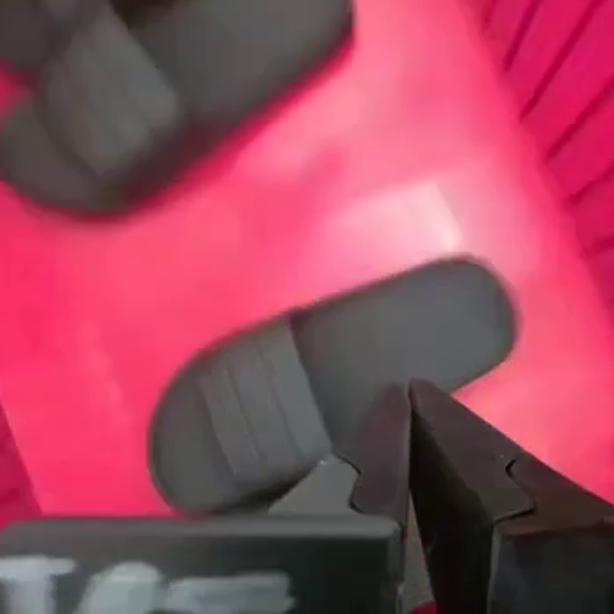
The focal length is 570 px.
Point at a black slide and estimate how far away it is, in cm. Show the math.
Pixel: (272, 396)
Edges: (156, 475), (492, 276)
Apparent span = √((492 − 156)² + (475 − 276)²) = 391 px
Real span ≈ 23.8 cm
Distance from the camera = focal length × real span ÷ apparent span = 570 × 23.8 ÷ 391 = 34.7 cm
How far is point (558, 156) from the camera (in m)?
0.341
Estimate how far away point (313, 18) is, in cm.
36.6
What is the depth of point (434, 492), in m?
0.083
